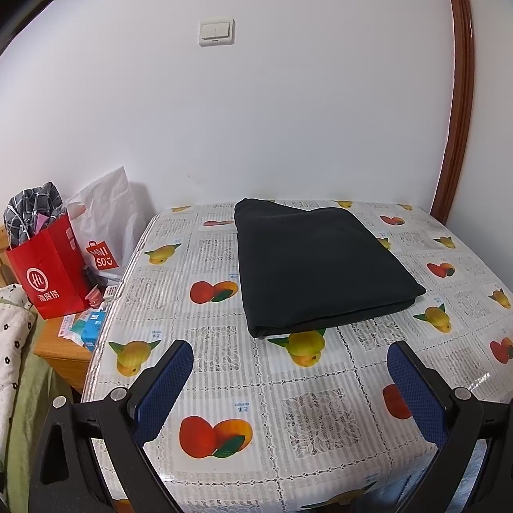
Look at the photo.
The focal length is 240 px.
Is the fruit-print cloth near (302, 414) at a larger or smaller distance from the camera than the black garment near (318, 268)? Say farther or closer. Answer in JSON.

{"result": "closer"}

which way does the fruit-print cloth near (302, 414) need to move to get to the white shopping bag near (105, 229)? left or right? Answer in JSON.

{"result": "left"}

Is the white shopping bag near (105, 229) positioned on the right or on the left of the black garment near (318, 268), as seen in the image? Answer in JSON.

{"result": "left"}

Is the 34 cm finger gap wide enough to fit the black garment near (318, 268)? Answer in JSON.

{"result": true}

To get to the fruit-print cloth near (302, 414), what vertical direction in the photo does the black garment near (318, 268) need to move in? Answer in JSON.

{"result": "down"}

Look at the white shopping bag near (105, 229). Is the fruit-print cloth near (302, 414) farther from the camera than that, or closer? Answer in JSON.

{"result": "closer"}

